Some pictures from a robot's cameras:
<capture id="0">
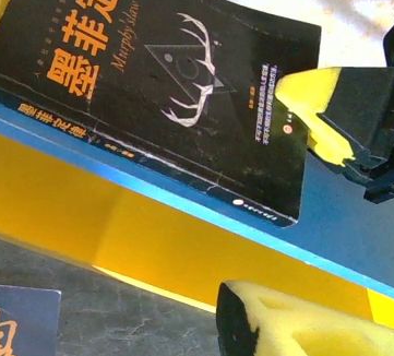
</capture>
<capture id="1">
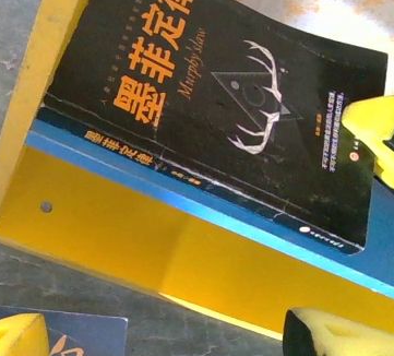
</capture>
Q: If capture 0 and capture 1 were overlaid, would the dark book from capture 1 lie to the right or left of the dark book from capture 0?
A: Right.
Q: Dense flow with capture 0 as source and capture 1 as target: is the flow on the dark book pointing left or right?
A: Right.
